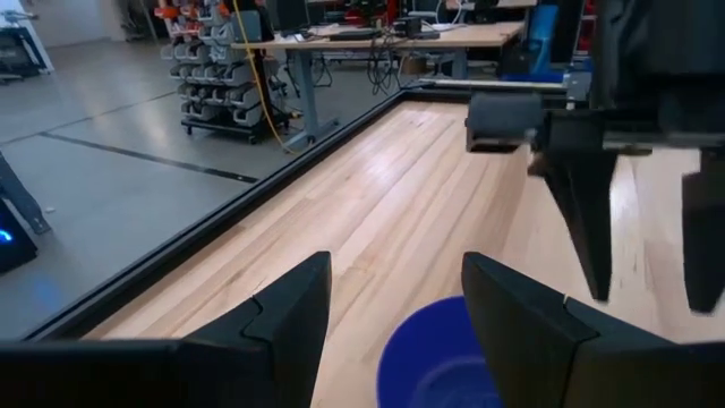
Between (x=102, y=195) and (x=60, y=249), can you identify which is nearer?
(x=60, y=249)

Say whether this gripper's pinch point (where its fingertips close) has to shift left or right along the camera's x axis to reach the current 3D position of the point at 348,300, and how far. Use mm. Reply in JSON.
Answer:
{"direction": "left", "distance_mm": 24}

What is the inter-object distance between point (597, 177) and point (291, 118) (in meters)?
3.376

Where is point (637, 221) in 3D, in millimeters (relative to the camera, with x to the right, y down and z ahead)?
(261, 14, 349)

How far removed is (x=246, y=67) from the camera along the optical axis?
2.945m

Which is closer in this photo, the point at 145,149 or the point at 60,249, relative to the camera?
the point at 60,249

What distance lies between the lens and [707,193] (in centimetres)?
17.2

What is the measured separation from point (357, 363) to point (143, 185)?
266.5cm

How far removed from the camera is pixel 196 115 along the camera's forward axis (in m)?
3.300

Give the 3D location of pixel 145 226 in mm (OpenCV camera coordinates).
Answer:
(-1212, 104, 2005)

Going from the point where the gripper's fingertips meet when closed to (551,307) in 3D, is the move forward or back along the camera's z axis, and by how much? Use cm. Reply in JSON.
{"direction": "back", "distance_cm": 4.0}

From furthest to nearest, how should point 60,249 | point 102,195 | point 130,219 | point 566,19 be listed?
1. point 566,19
2. point 102,195
3. point 130,219
4. point 60,249

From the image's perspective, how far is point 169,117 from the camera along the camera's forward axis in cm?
372.6

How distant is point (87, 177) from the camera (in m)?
2.613

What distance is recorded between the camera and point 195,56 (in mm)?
2973

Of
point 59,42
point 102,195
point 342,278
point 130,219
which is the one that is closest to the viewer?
point 342,278

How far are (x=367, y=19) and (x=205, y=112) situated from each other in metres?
1.627

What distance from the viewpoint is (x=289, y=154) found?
2691 millimetres

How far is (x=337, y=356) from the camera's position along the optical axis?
0.816 feet

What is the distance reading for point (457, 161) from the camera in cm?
49.9

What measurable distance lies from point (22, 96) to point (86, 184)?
3.209 m

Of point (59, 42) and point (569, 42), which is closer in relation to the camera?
point (569, 42)

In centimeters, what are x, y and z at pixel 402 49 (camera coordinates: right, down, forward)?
(22.1, -94.0, 217.7)

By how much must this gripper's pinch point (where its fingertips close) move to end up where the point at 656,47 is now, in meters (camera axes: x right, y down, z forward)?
(0.106, -0.083, 0.035)

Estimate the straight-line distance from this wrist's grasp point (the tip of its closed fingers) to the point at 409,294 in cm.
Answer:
19.3

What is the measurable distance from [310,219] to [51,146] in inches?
156.00
